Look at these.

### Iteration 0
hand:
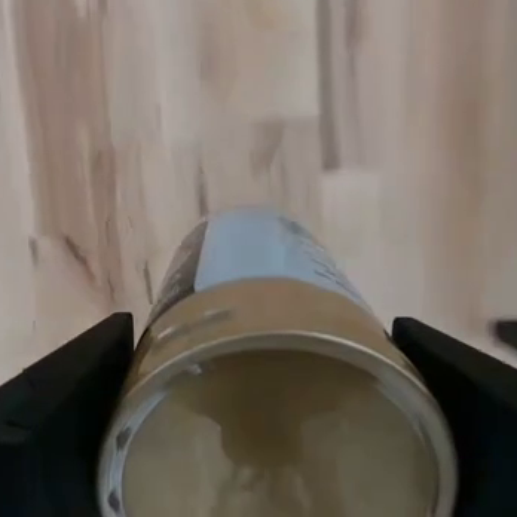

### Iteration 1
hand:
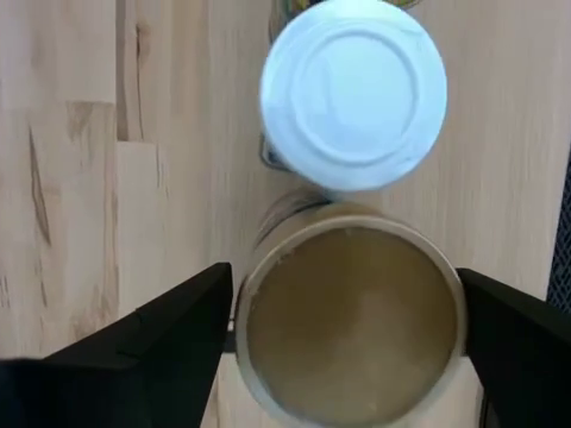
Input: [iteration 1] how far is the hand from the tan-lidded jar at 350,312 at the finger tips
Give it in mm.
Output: 16 millimetres
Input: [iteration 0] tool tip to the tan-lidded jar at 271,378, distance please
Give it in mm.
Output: 36 millimetres
